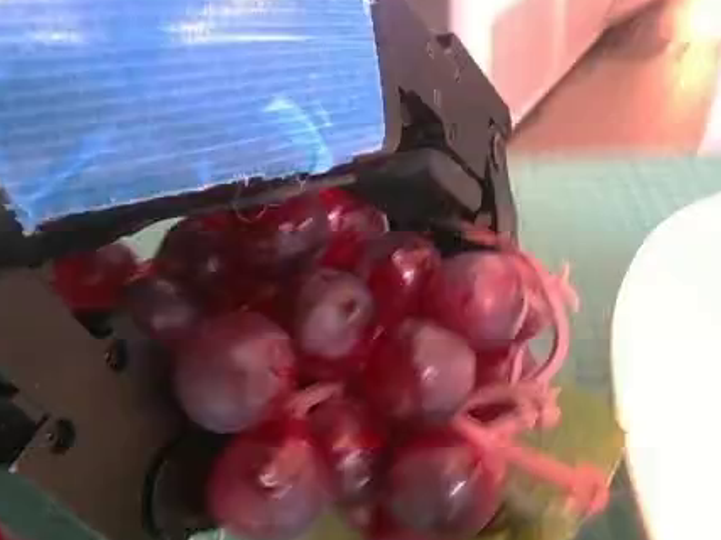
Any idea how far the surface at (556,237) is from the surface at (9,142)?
314 millimetres

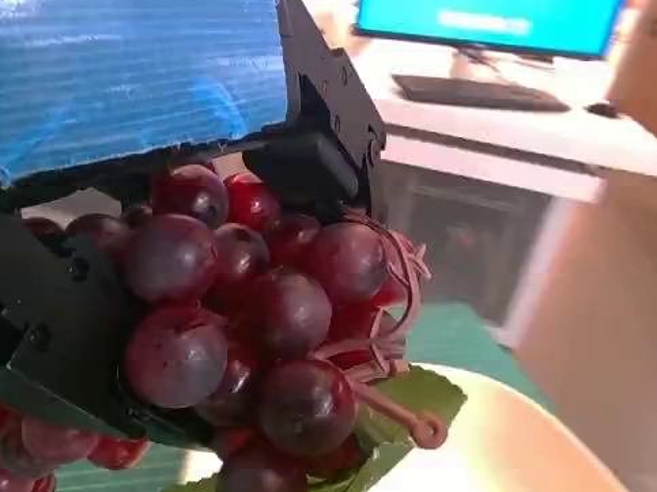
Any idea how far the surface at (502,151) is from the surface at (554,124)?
138 millimetres

